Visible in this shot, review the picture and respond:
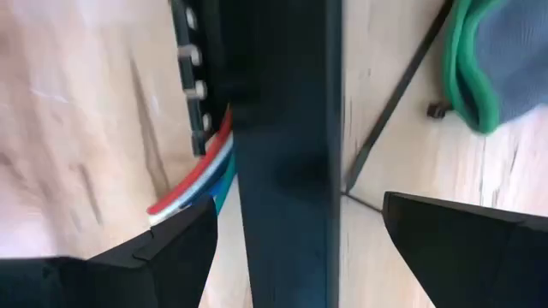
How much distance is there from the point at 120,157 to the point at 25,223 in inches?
2.83

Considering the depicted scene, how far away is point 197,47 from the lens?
0.343ft

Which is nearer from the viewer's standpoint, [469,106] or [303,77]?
[303,77]

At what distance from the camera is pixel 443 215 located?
76 millimetres

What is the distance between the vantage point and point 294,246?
0.421ft

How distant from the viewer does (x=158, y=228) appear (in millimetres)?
75

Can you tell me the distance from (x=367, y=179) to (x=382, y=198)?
0.052 feet

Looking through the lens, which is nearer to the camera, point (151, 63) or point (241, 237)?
point (151, 63)

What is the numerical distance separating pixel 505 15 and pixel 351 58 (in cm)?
6.7

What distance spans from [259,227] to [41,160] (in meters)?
0.12

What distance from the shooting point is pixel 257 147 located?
0.382 ft

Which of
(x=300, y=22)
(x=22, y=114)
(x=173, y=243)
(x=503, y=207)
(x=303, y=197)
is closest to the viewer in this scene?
(x=173, y=243)

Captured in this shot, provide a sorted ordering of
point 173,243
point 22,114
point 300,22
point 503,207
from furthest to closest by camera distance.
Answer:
point 503,207
point 22,114
point 300,22
point 173,243

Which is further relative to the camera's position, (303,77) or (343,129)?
(343,129)

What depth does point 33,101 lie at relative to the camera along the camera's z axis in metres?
0.14

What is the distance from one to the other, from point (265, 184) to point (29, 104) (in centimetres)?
12.6

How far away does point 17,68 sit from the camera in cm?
13.3

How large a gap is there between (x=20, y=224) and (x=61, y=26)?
0.373 feet

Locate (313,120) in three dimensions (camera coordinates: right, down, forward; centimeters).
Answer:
(1.4, -1.3, 10.4)

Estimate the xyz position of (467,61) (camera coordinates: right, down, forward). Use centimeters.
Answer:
(8.7, -4.3, 12.5)

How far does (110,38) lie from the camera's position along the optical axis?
13.0 cm

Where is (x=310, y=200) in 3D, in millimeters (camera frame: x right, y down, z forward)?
(14, 19, 117)

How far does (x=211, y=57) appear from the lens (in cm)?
11.2
